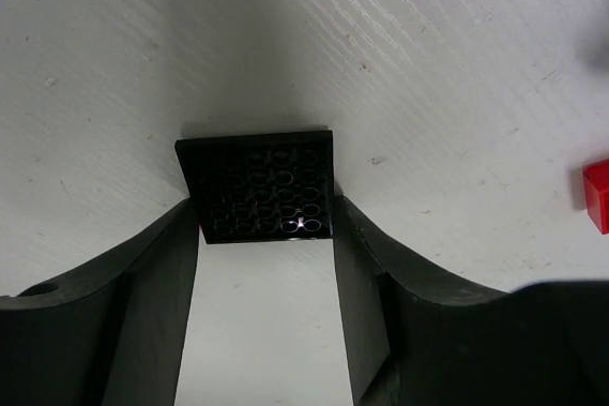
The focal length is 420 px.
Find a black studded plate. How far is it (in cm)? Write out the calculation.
Location: (259, 186)
Opposite edges: (189, 193), (333, 183)
Span in the image = √((333 - 189)² + (193 - 183)²) = 144 px
Actual span ≈ 4.8 cm
Distance = focal length × actual span / span in the image = 420 × 4.8 / 144 = 14.0 cm
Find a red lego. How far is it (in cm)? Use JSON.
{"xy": [604, 175], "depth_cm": 13.3}
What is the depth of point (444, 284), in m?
0.07
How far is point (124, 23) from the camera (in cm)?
10.7
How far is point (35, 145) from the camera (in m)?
0.13
